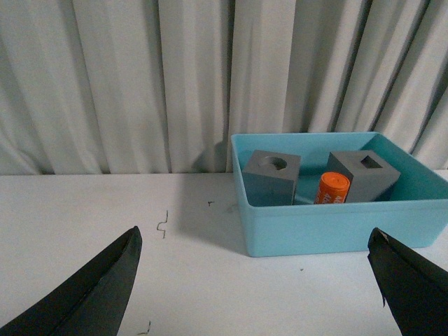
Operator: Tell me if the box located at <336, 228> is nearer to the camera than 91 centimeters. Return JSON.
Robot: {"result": true}
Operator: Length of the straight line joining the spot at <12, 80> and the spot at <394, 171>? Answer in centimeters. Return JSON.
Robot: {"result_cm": 69.9}
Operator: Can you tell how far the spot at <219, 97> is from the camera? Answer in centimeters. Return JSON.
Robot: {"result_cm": 52.6}
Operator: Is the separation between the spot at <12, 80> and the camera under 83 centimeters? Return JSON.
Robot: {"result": true}
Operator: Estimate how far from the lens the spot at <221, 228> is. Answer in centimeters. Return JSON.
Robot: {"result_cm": 47.3}
